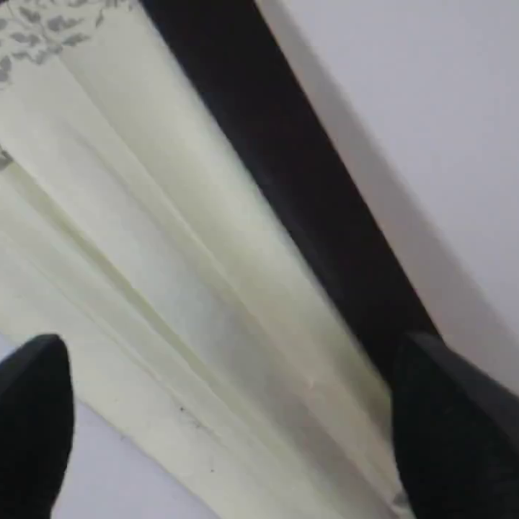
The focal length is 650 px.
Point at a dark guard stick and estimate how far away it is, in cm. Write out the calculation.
Position in the image: (295, 187)
Opposite edges: (265, 196), (336, 152)
Apparent size = √((336 - 265)² + (196 - 152)²) = 84 px
Actual size ≈ 2.2 cm
Distance = focal length · actual size / apparent size = 650 · 2.2 / 84 = 17.0 cm
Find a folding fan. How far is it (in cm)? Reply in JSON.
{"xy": [165, 252], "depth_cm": 18.9}
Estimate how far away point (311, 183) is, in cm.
17.1
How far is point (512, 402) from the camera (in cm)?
9.0
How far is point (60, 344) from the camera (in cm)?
11.2
